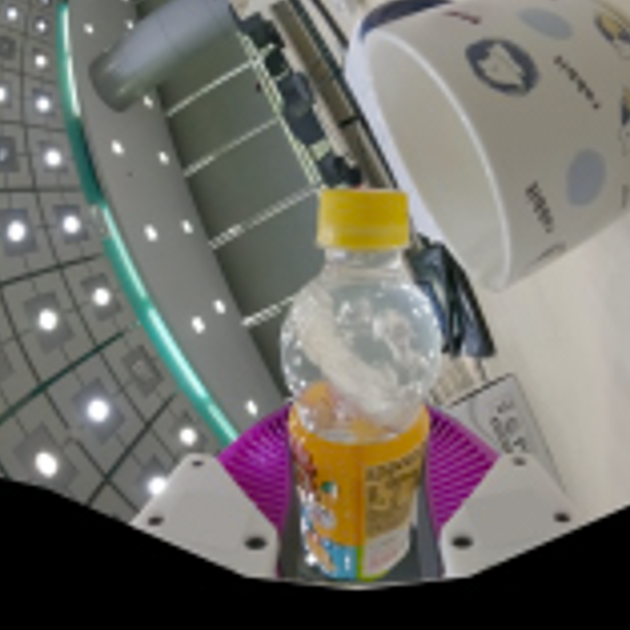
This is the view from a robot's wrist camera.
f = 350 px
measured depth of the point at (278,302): 5435 mm
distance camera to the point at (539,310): 256 mm
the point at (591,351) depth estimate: 186 mm
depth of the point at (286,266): 5334 mm
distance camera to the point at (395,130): 130 mm
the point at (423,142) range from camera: 131 mm
